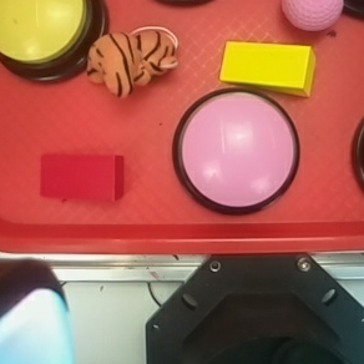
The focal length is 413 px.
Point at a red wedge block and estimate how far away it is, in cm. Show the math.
Pixel: (84, 176)
Opposite edges: (81, 201), (83, 155)
Size in pixels = sqrt((83 - 81)^2 + (201 - 155)^2) = 46 px
Physical size: about 3.1 cm
Depth = focal length * physical size / size in pixels = 413 * 3.1 / 46 = 27.8 cm
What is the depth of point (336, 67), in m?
0.296
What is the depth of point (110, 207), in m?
0.289
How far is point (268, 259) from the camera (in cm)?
27.5
